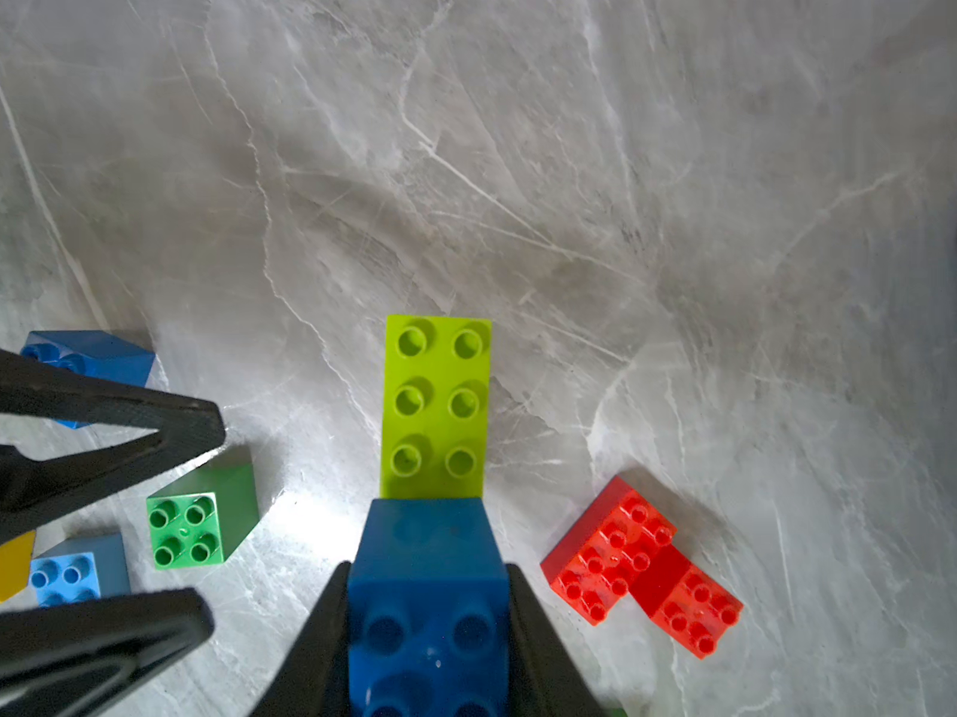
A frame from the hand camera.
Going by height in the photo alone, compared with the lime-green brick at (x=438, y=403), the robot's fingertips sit lower.
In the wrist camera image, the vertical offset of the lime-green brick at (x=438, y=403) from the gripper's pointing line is 23 millimetres up.
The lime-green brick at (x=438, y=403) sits 119 millimetres from the camera.
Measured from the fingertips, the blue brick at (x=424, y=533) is 11 millimetres away.
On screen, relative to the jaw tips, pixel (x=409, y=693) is lower.
